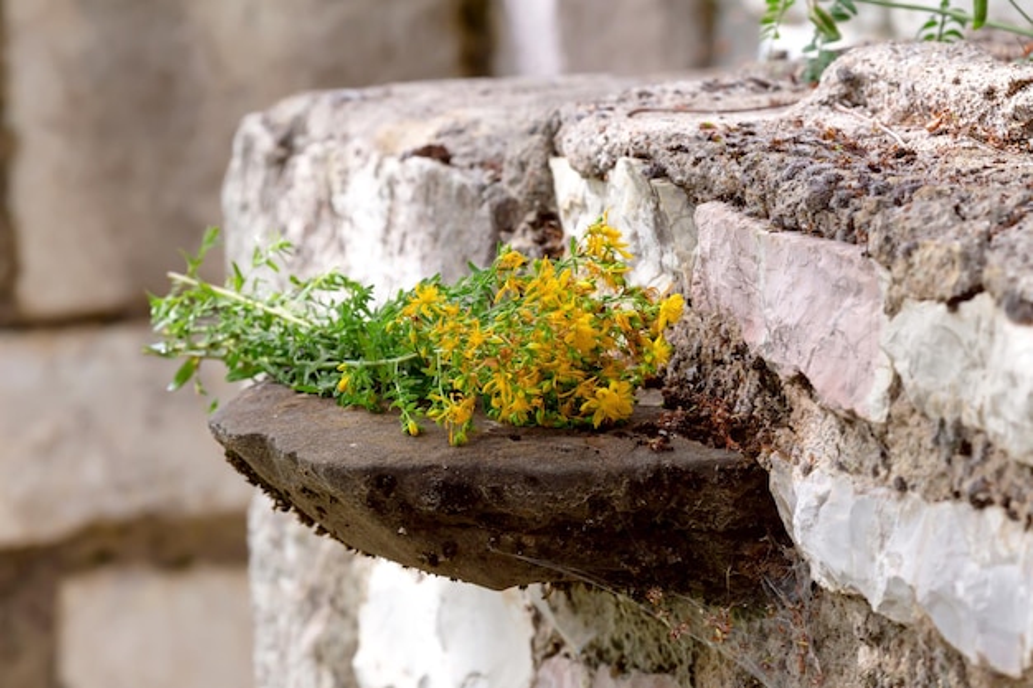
Q1. Longest side of the small green plant located at x=436, y=335 — how long? Roughly is fine.
A1. Approx. 285 mm.

Q2. What's the real length of the yellow flower cluster located at x=540, y=339, longest dimension? Roughly is fine.
A2. Approx. 184 mm.

Q3. How far is it from the small green plant located at x=436, y=335 over to the yellow flower cluster located at x=540, y=339? Roughly is fine.
A3. Approx. 66 mm.

